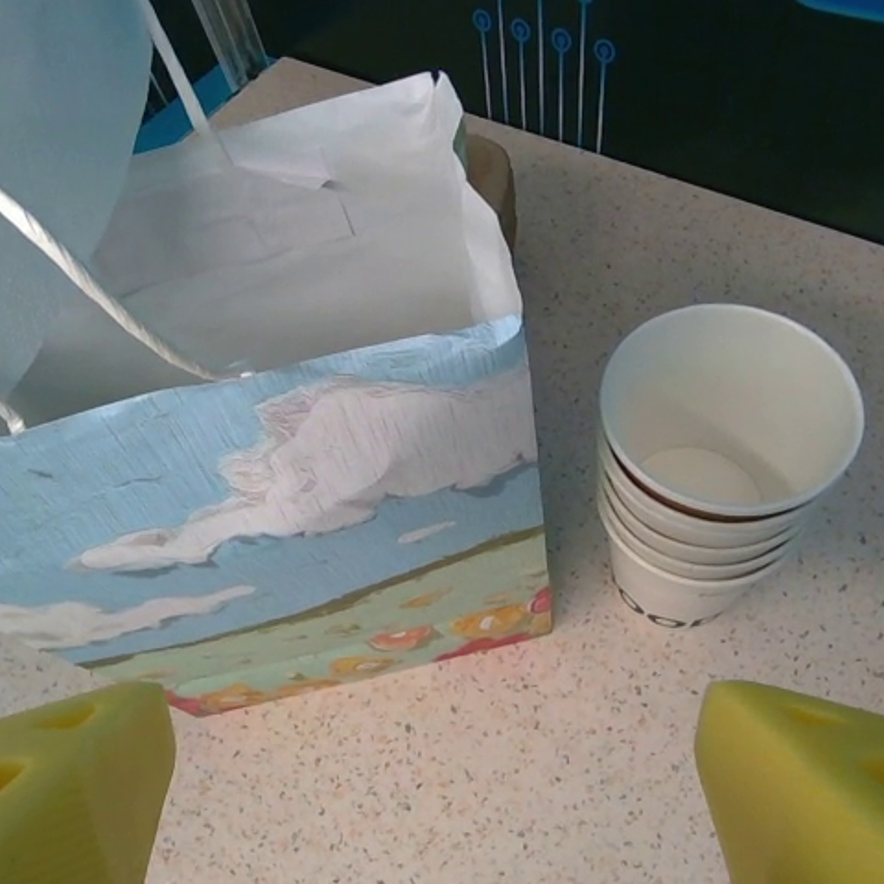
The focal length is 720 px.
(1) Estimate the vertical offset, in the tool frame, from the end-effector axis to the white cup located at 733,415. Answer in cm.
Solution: Move 5.1 cm down.
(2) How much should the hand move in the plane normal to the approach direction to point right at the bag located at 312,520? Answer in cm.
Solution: It's 3.7 cm left and 4.9 cm down.
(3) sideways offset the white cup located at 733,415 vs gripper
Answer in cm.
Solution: That's 13.2 cm right.
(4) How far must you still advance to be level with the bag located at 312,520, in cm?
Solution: 12.6 cm along the approach axis.
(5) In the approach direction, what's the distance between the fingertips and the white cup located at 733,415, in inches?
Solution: About 8.5 in, forward only.
